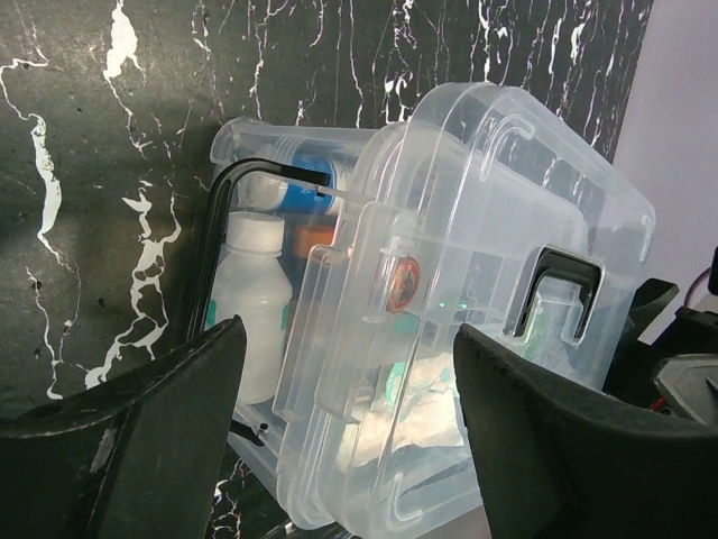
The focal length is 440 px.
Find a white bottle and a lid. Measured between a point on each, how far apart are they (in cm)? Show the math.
White bottle: at (252, 289), depth: about 21.9 cm
Lid: at (252, 233), depth: about 21.8 cm
Gap in the image plane: about 2.8 cm
Depth gap = 21.9 - 21.8 = 0.1 cm
Straight-line distance = sqrt(gap in the image plane^2 + depth gap^2) = sqrt(2.8^2 + 0.1^2) = 2.8 cm
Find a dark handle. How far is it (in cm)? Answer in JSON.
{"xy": [557, 264], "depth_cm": 25.7}
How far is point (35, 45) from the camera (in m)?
0.168
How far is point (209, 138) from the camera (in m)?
0.226
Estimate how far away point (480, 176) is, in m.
0.169
